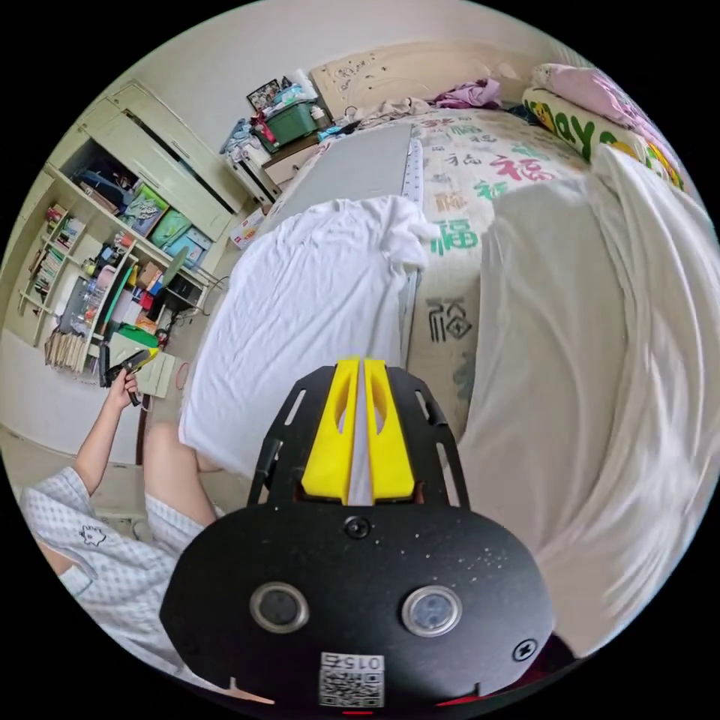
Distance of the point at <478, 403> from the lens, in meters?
0.202 meters.
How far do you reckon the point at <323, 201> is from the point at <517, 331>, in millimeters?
758 millimeters.
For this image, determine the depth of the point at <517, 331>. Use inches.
6.6 inches.
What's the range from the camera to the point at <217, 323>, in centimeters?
57.6 centimeters.
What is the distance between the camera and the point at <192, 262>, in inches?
74.3 inches.
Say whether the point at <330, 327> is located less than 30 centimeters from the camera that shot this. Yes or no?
No.
